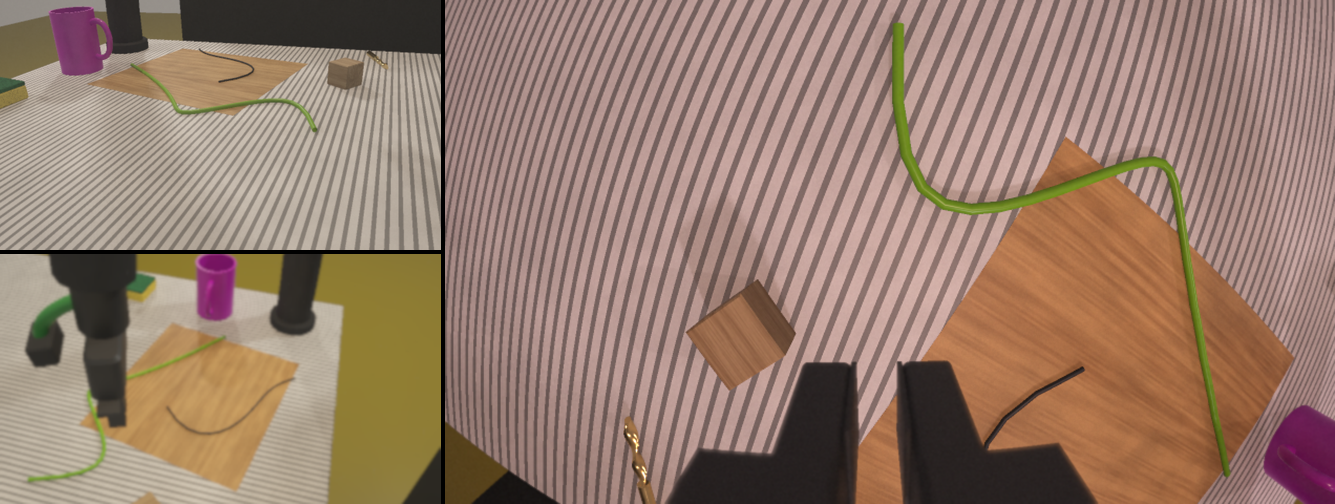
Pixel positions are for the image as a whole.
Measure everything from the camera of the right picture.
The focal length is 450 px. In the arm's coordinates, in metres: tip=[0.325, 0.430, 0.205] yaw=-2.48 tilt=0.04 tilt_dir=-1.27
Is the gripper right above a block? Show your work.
Block: pixel (743, 335)
Spot straight below the gripper: (872, 283)
Gap right in the image: about -0.061 m
Gap up in the image: about -0.017 m
Image right, in the arm's axes = (cos(yaw), sin(yaw)) = (cos(-2.48), sin(-2.48)) = (-0.789, -0.614)
Image up, in the arm's axes = (-sin(yaw), cos(yaw)) = (0.614, -0.789)
Move = gap right * image right + gap up * image up = -0.061 * (-0.789, -0.614) + (-0.017) * (0.614, -0.789) = (0.038, 0.051) m
Goal = tip + move = (0.325, 0.430) + (0.038, 0.051) = (0.363, 0.481) m
Length of the move = sqrt(0.038^2 + 0.051^2) = 0.064 m
Lined up (within 0.02 m)? 0.064 >= 0.02, so no
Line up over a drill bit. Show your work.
Drill bit: pixel (638, 462)
Spot straight below the gripper: (872, 283)
Gap right in the image: about -0.154 m
Gap up in the image: about -0.117 m
Image right, in the arm's axes = (cos(yaw), sin(yaw)) = (cos(-2.48), sin(-2.48)) = (-0.789, -0.614)
Image up, in the arm's axes = (-sin(yaw), cos(yaw)) = (0.614, -0.789)
Move = gap right * image right + gap up * image up = -0.154 * (-0.789, -0.614) + (-0.117) * (0.614, -0.789) = (0.050, 0.187) m
Goal = tip + move = (0.325, 0.430) + (0.050, 0.187) = (0.375, 0.617) m
Length of the move = sqrt(0.050^2 + 0.187^2) = 0.194 m
Lined up before moving (within 0.02 m)? 0.194 >= 0.02, so no
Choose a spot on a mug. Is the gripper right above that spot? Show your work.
Mug: pixel (1309, 446)
Spot straight below the gripper: (872, 283)
Gap right in the image: about 0.347 m
Gap up in the image: about -0.142 m
Image right, in the arm's axes = (cos(yaw), sin(yaw)) = (cos(-2.48), sin(-2.48)) = (-0.789, -0.614)
Image up, in the arm's axes = (-sin(yaw), cos(yaw)) = (0.614, -0.789)
Move = gap right * image right + gap up * image up = 0.347 * (-0.789, -0.614) + (-0.142) * (0.614, -0.789) = (-0.361, -0.101) m
Goal = tip + move = (0.325, 0.430) + (-0.361, -0.101) = (-0.036, 0.329) m
Length of the move = sqrt((-0.361)^2 + (-0.101)^2) = 0.375 m
Lined up (within 0.02 m)? 0.375 >= 0.02, so no
